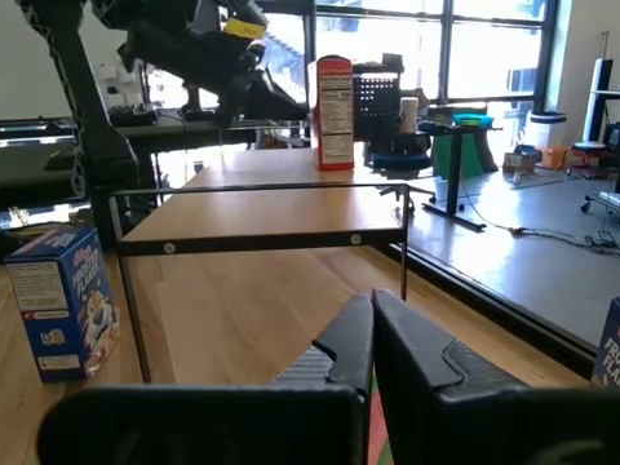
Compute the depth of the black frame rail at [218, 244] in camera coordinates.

28.8 cm

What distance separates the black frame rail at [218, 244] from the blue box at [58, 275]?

15.2 cm

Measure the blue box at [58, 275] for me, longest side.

13.0 cm

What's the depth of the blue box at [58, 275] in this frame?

33.4 cm

